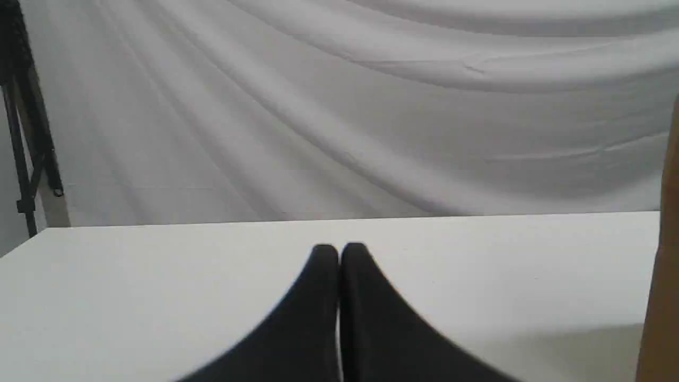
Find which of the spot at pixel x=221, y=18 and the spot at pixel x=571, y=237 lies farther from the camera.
the spot at pixel x=221, y=18

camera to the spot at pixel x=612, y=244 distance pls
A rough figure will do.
around 59 cm

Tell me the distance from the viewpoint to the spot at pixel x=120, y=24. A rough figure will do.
around 110 cm

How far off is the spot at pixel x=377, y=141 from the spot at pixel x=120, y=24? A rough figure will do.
around 65 cm

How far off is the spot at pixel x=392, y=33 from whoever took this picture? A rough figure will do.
around 106 cm

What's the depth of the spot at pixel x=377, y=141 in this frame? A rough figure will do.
around 114 cm

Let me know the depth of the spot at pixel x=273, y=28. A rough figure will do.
around 108 cm

